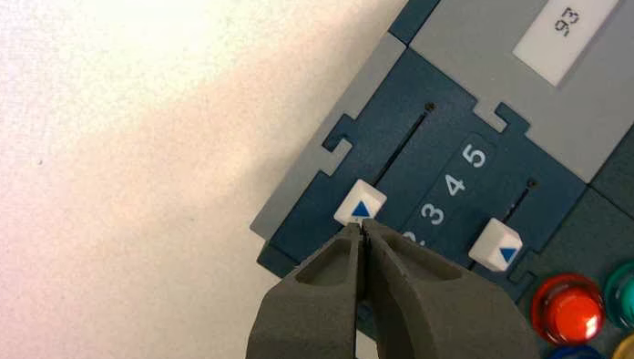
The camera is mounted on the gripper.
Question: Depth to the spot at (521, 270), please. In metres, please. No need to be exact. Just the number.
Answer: 0.17

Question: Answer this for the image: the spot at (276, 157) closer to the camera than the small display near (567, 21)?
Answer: No

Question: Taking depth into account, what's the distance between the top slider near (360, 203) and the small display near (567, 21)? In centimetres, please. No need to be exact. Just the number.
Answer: 12

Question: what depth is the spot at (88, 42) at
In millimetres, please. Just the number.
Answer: 244

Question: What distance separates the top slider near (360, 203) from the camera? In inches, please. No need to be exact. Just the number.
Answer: 6

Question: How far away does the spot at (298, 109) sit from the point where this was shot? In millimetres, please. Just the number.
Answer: 249

